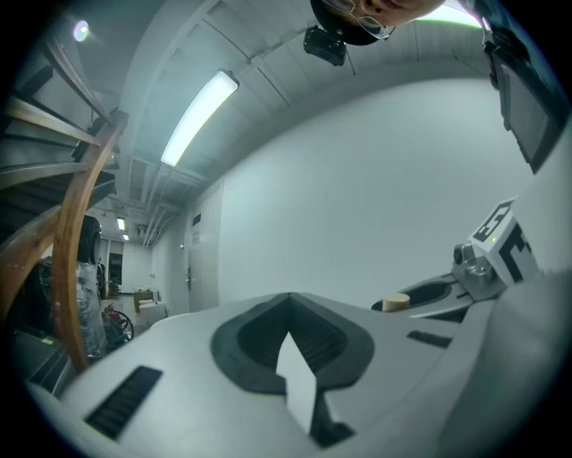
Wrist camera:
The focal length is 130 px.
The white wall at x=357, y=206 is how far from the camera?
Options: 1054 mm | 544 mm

544 mm

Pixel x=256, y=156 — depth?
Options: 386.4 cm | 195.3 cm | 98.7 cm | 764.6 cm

98.7 cm

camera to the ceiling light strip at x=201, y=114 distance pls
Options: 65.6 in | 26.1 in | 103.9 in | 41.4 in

26.1 in

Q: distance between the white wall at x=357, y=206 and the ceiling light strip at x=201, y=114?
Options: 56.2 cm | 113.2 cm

113.2 cm

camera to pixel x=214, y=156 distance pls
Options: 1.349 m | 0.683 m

1.349 m

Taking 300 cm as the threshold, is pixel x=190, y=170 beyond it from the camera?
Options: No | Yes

No

